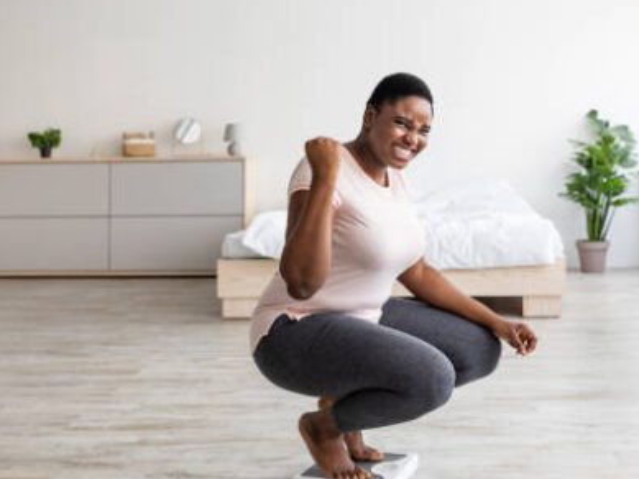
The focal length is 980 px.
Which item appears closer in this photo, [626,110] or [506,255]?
[506,255]

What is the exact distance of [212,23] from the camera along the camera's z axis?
22.1ft

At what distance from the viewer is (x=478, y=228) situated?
4634mm

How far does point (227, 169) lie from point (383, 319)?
4259 millimetres

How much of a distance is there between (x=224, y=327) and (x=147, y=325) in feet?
1.22

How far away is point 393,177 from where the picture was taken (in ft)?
7.32

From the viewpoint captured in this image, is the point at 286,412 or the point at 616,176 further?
the point at 616,176

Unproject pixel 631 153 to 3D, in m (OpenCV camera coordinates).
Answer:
(2.05, -0.57, 6.37)

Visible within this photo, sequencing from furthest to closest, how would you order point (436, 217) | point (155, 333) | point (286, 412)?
1. point (436, 217)
2. point (155, 333)
3. point (286, 412)

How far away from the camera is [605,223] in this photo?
6.57 metres

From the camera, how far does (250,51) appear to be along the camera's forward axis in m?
6.74

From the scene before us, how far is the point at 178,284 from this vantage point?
19.9 feet

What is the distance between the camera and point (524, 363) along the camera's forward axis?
358 cm

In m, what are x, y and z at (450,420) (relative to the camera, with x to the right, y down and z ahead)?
(0.38, 0.52, 2.80)

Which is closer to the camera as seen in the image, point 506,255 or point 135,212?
point 506,255

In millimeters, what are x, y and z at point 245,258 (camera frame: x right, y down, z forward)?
(-349, 89, 4671)

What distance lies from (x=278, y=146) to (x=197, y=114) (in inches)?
23.5

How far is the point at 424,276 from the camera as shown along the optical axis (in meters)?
2.26

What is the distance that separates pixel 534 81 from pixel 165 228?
2.65 meters

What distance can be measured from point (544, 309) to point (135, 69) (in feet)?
11.7

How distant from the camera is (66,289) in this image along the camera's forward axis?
589 centimetres

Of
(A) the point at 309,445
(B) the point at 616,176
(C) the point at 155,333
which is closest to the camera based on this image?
(A) the point at 309,445

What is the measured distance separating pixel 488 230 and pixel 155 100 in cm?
306
